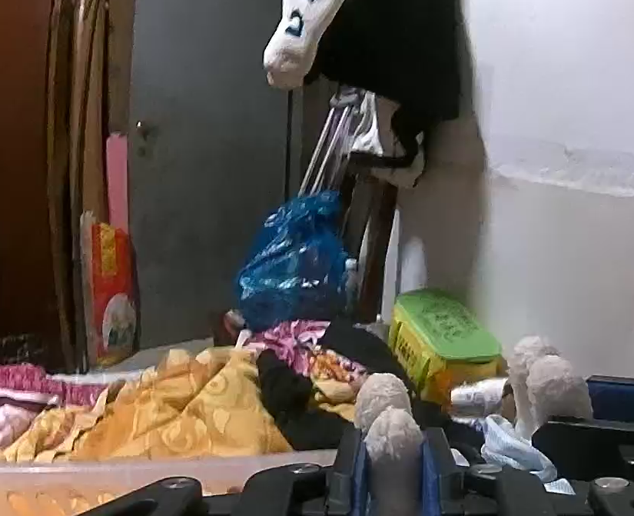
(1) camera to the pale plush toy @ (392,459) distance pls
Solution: 0.14 m
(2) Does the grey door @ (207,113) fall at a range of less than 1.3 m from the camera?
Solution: no
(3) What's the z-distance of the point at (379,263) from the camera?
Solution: 1.63 m
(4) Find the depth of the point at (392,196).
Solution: 1.57 m
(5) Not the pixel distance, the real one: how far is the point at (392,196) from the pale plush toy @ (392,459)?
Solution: 1.45 m
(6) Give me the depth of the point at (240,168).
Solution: 2.58 m
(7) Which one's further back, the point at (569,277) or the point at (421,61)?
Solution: the point at (421,61)
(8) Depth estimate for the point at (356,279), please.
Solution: 1.59 m
